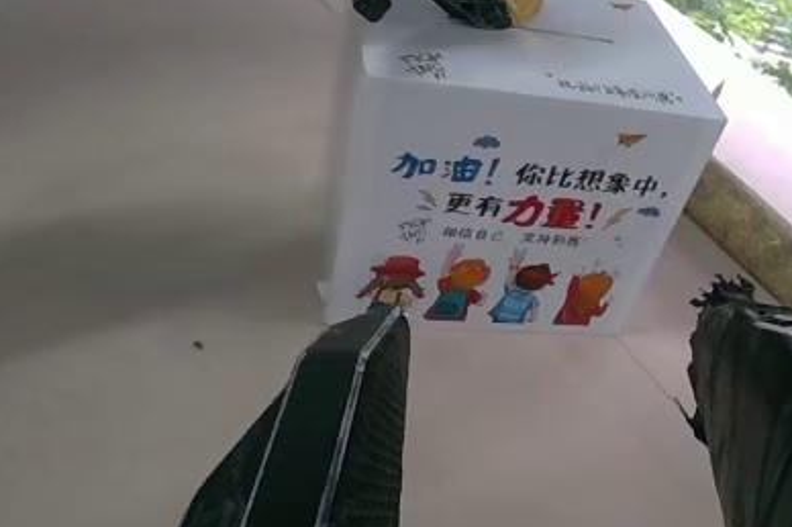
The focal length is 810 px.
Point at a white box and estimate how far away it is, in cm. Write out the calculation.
Pixel: (521, 166)
Endpoints: (346, 149), (703, 167)
Span in the image = √((703 − 346)² + (167 − 149)²) = 357 px
Real span ≈ 17.2 cm
Distance = focal length × real span ÷ span in the image = 810 × 17.2 ÷ 357 = 39.0 cm
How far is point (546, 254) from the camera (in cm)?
41.4
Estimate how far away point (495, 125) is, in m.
0.364
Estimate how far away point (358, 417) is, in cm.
7.4
